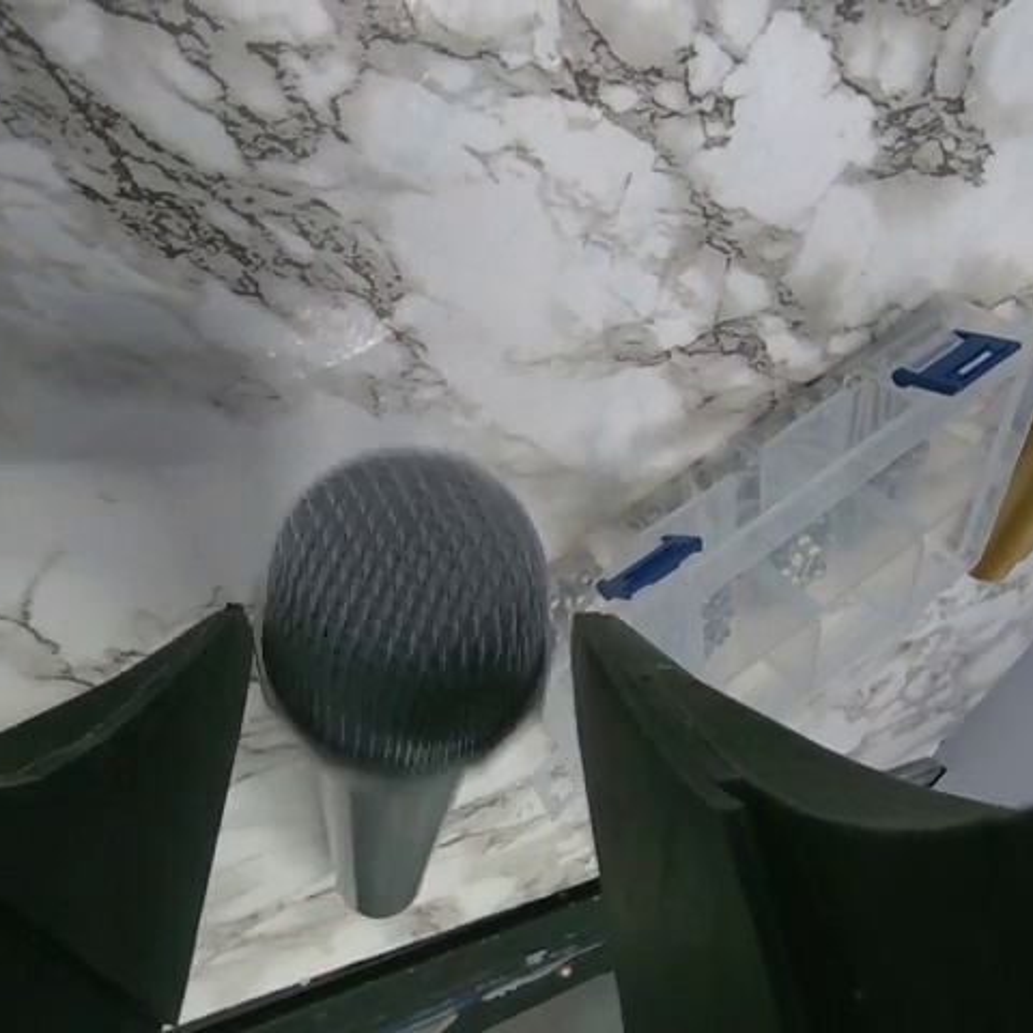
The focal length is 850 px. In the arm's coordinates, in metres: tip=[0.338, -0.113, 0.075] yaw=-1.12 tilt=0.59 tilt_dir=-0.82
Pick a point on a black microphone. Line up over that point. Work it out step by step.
Black microphone: pixel (407, 633)
Where the gripper would land: (417, 632)
Gap right in the image ≈ -0.006 m
Gap up in the image ≈ 0.014 m
Image right, in the arm's axes = (cos(yaw), sin(yaw)) = (cos(-1.12), sin(-1.12)) = (0.436, -0.900)
Image up, in the arm's axes = (-sin(yaw), cos(yaw)) = (0.900, 0.436)
Move = gap right * image right + gap up * image up = -0.006 * (0.436, -0.900) + 0.014 * (0.900, 0.436) = (0.010, 0.012) m
New position = tip + move = (0.338, -0.113) + (0.010, 0.012) = (0.348, -0.101) m
Length of the move = sqrt(0.010^2 + 0.012^2) = 0.016 m
Lined up already (within 0.02 m)? 0.016 < 0.02, so yes
